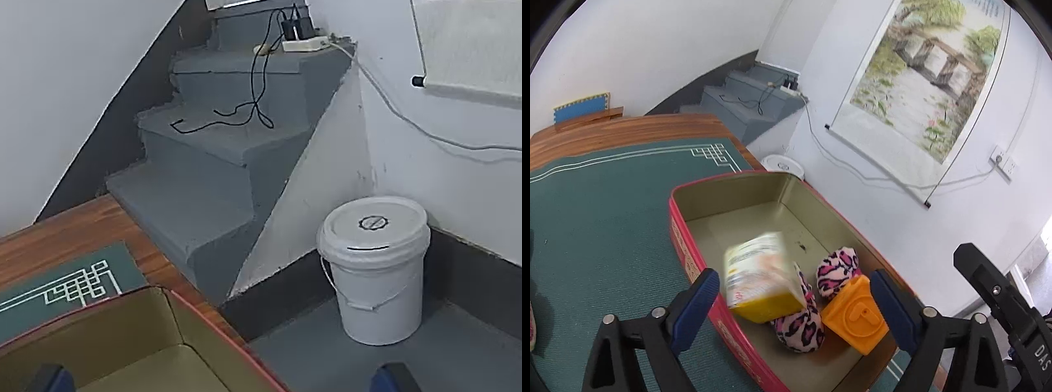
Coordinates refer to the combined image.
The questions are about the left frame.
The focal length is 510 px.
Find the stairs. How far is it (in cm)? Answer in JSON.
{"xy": [232, 161], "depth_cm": 144.0}
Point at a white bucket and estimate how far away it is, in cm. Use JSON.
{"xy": [375, 273], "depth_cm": 128.3}
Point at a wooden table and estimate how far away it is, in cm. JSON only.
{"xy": [66, 245], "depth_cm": 61.5}
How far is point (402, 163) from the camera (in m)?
1.381
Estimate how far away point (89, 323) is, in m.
0.347
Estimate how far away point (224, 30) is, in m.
2.071
